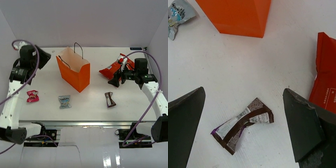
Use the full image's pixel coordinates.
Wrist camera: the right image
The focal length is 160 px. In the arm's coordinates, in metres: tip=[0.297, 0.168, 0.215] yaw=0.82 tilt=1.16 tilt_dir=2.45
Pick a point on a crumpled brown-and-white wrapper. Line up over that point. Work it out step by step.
Crumpled brown-and-white wrapper: pixel (242, 124)
Spot straight below the gripper: (259, 105)
Offset right in the picture ≈ -0.031 m
Offset up in the picture ≈ -0.036 m
Picture right, in the arm's axes = (cos(yaw), sin(yaw)) = (cos(0.82), sin(0.82)) = (0.682, 0.731)
Picture up, in the arm's axes = (-sin(yaw), cos(yaw)) = (-0.731, 0.682)
Move = offset right * picture right + offset up * picture up = -0.031 * (0.682, 0.731) + (-0.036) * (-0.731, 0.682) = (0.005, -0.047) m
Goal = tip + move = (0.297, 0.168) + (0.005, -0.047) = (0.302, 0.121) m
Length of the move = sqrt(0.005^2 + (-0.047)^2) = 0.047 m
Lined up before the move (within 0.02 m)? 0.047 >= 0.02, so no
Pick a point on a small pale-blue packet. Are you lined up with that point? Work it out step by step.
Small pale-blue packet: pixel (174, 16)
Spot straight below the gripper: (259, 105)
Offset right in the picture ≈ -0.225 m
Offset up in the picture ≈ 0.235 m
Picture right, in the arm's axes = (cos(yaw), sin(yaw)) = (cos(0.82), sin(0.82)) = (0.682, 0.731)
Picture up, in the arm's axes = (-sin(yaw), cos(yaw)) = (-0.731, 0.682)
Move = offset right * picture right + offset up * picture up = -0.225 * (0.682, 0.731) + 0.235 * (-0.731, 0.682) = (-0.325, -0.004) m
Goal = tip + move = (0.297, 0.168) + (-0.325, -0.004) = (-0.028, 0.164) m
Length of the move = sqrt((-0.325)^2 + (-0.004)^2) = 0.325 m
Lined up (within 0.02 m)? 0.325 >= 0.02, so no
